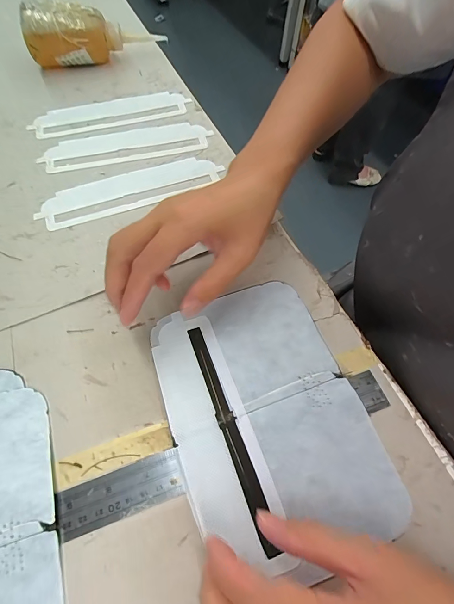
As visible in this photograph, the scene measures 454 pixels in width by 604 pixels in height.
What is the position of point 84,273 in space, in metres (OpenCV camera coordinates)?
(-0.127, -0.026, 0.303)

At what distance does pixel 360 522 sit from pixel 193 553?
0.106 m

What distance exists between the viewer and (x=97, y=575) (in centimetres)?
20.4

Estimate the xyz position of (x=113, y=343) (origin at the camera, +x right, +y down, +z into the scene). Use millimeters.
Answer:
(-92, 33, 273)

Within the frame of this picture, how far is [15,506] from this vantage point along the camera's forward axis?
0.696 ft

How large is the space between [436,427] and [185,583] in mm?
193

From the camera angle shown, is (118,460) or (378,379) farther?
(378,379)

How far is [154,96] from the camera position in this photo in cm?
42.4

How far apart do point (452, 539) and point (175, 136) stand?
1.411 feet

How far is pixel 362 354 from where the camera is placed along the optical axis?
0.882 ft

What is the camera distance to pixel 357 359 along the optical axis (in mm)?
266

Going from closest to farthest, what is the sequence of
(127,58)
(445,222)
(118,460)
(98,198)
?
(445,222) → (118,460) → (98,198) → (127,58)

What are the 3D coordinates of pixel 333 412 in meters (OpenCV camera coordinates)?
(0.077, 0.080, 0.246)

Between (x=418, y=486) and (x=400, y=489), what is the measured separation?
12 mm

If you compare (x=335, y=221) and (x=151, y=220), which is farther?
(x=335, y=221)

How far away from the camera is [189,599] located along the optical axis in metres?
0.199

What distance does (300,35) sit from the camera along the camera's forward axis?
5.045 feet

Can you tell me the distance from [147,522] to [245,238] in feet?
0.644

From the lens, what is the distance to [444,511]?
218 millimetres

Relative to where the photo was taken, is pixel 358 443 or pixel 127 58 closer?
pixel 358 443

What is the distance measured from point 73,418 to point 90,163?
0.875 ft

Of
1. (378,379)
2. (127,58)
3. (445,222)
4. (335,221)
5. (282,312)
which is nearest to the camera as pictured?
(445,222)

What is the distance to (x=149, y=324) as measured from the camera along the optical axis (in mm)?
281
